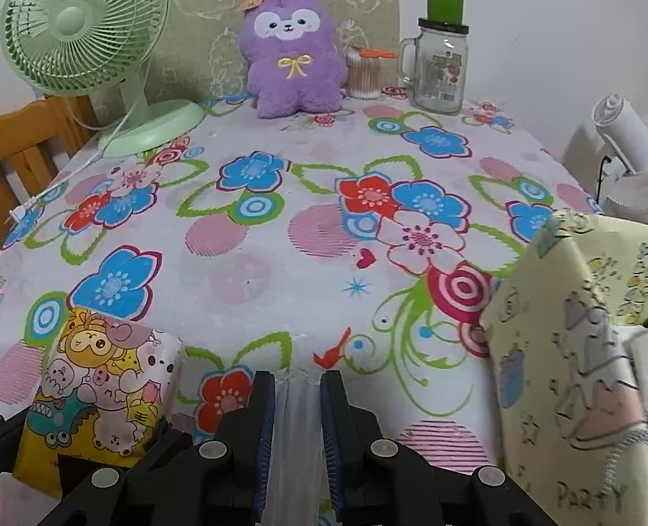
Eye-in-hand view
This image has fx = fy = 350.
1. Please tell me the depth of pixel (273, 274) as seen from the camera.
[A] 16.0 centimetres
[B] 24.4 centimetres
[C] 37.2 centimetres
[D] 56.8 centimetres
[B]
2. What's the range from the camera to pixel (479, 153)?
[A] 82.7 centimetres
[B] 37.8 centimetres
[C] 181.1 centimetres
[B]
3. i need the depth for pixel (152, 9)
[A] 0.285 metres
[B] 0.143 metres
[A]
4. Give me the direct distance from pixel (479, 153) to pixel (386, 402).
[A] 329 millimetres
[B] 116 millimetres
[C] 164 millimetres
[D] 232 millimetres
[A]
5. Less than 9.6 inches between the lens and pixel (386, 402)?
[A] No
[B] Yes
[B]
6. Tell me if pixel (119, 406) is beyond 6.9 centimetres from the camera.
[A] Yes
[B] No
[A]
